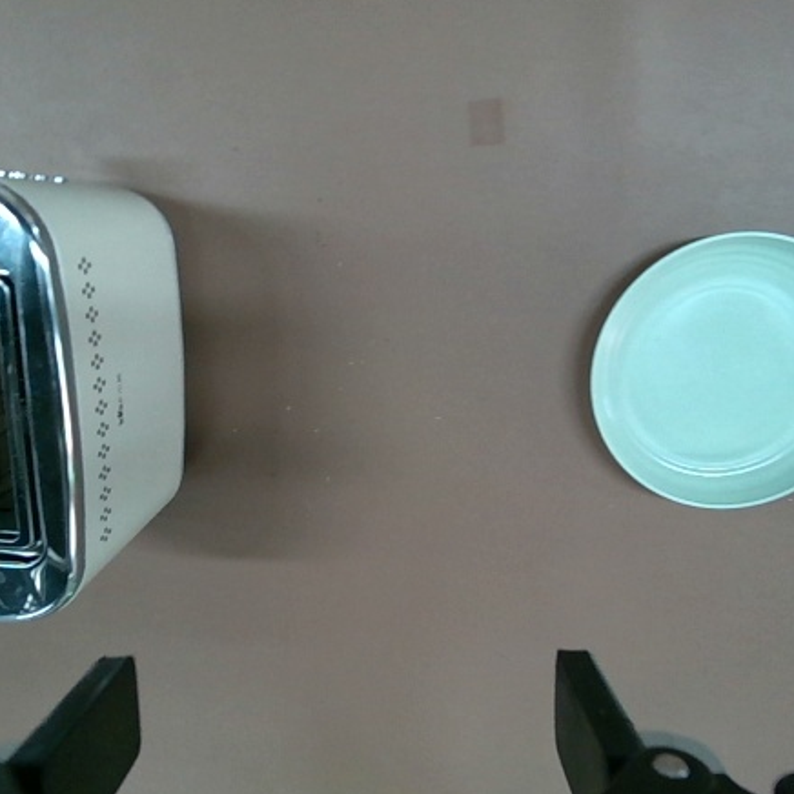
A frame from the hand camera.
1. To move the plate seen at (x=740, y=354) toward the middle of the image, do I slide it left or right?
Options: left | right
left
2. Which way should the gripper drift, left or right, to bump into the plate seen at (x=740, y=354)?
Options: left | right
right
